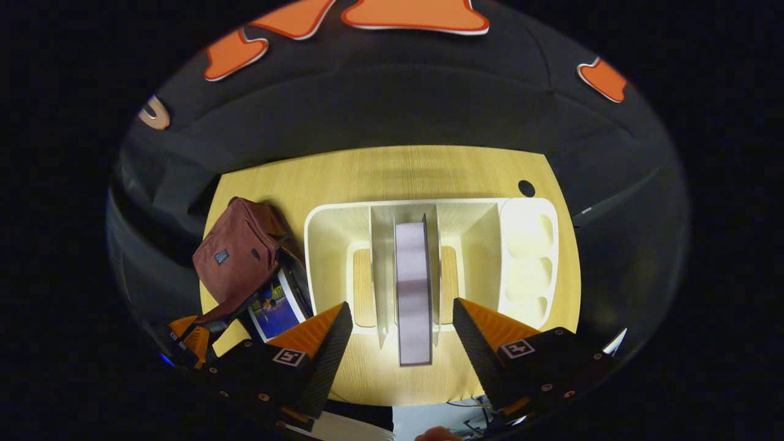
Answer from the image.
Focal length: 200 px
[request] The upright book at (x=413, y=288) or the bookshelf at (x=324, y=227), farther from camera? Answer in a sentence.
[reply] The bookshelf, it's more distant.
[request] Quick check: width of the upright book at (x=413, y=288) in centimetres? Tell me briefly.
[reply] Maybe 2.9 cm.
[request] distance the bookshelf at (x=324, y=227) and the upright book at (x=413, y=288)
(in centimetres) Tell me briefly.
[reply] Around 17.4 cm.
